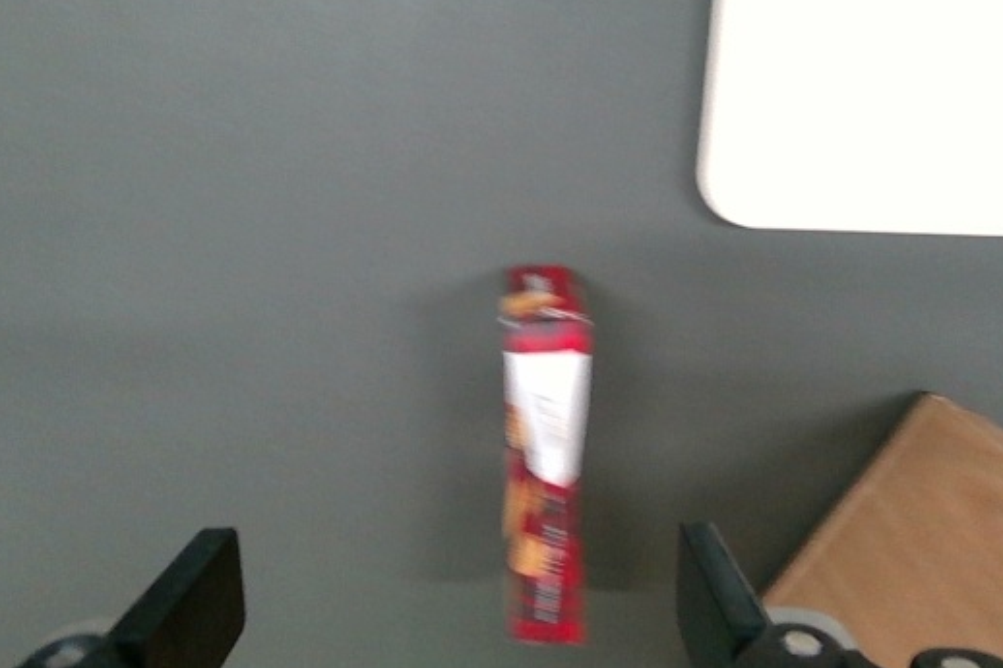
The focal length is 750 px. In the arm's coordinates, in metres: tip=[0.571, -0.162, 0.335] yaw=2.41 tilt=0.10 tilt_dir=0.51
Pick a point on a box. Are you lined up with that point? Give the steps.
Box: pixel (547, 479)
Where the gripper would land: (503, 239)
Error right in the picture ≈ 0.026 m
Error up in the picture ≈ -0.113 m
Picture right, in the arm's axes = (cos(yaw), sin(yaw)) = (cos(2.41), sin(2.41)) = (-0.744, 0.668)
Picture up, in the arm's axes = (-sin(yaw), cos(yaw)) = (-0.668, -0.744)
Move = error right × picture right + error up × picture up = 0.026 × (-0.744, 0.668) + (-0.113) × (-0.668, -0.744) = (0.056, 0.101) m
Goal = tip + move = (0.571, -0.162) + (0.056, 0.101) = (0.627, -0.061) m
Distance to move = √(0.056² + 0.101²) = 0.115 m
Lined up (within 0.02 m)? 0.115 ≥ 0.02, so no
